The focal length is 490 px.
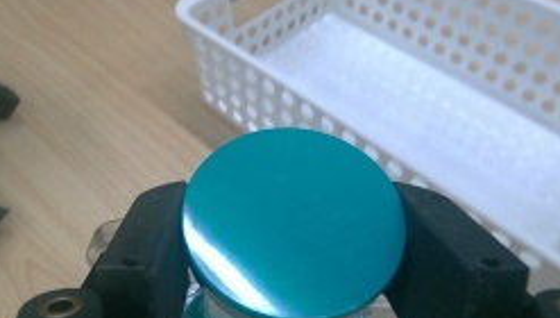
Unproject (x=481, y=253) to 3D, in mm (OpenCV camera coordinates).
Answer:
(30, 14, 75)

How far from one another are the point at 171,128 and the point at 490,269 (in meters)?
0.291

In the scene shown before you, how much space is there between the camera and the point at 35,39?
397 millimetres

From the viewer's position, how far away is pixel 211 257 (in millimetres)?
81

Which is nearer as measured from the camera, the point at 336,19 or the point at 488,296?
the point at 488,296

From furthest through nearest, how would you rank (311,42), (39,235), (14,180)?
(311,42)
(14,180)
(39,235)

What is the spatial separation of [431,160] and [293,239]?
0.870 ft

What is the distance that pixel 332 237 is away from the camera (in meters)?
0.085

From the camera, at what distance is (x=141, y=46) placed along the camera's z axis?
0.395m

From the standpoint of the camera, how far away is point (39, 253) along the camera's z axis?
273 mm

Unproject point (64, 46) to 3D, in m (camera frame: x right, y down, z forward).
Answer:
(-0.175, -0.091, 0.393)

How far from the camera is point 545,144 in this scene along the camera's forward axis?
0.343m

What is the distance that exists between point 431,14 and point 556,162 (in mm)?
133

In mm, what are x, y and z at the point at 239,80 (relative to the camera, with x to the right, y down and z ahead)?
(-25, -46, 295)

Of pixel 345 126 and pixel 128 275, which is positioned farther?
pixel 345 126

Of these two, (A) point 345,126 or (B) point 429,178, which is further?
(A) point 345,126

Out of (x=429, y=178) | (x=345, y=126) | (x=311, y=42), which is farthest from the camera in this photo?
(x=311, y=42)

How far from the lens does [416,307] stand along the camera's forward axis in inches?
3.42

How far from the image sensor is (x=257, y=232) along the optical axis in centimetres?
8.4

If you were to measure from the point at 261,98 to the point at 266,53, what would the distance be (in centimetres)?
10.6

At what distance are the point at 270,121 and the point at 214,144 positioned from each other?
51 millimetres

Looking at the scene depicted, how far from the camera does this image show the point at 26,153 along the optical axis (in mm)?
320

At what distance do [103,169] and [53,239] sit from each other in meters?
0.057
